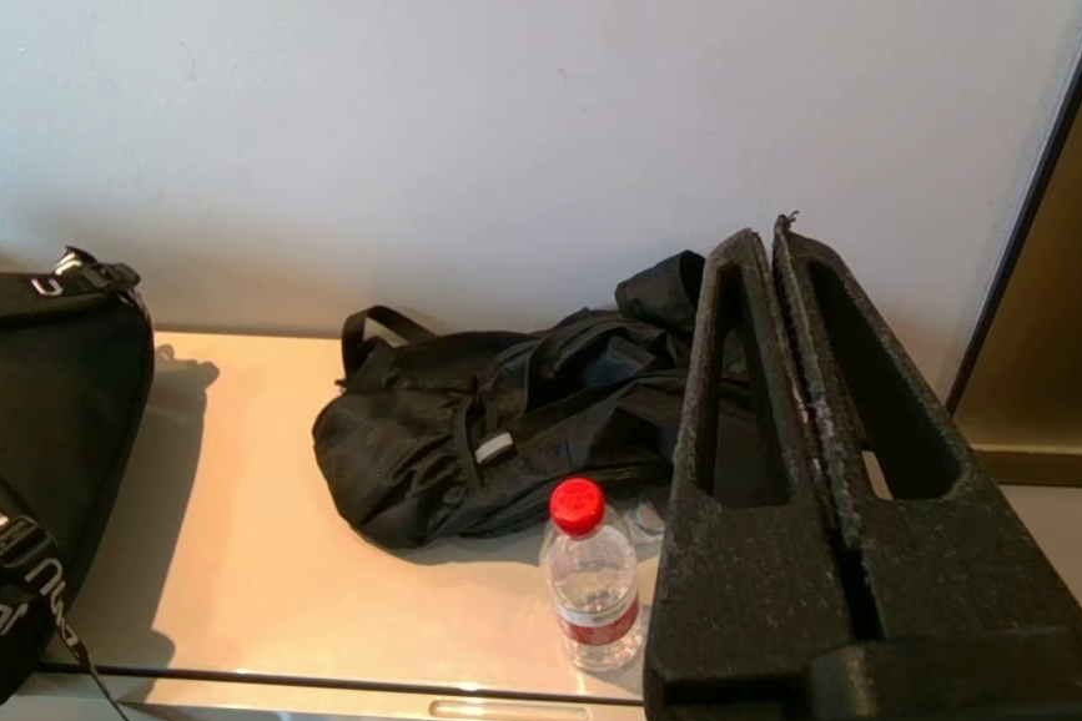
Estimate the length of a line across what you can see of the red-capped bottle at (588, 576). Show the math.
True size ≈ 5.7 cm
Endpoints: (551, 587), (638, 562)
Size in the image = √((638 − 551)² + (587 − 562)²) = 91 px
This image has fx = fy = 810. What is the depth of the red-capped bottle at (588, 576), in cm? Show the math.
Distance from the camera = focal length × true size / size in the image = 810 × 5.7 / 91 = 50.7 cm
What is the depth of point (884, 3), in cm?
54.9
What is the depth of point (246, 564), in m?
0.667
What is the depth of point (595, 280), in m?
0.764
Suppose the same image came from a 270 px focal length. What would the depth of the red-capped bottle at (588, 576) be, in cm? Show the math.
Distance from the camera = focal length × true size / size in the image = 270 × 5.7 / 91 = 16.9 cm
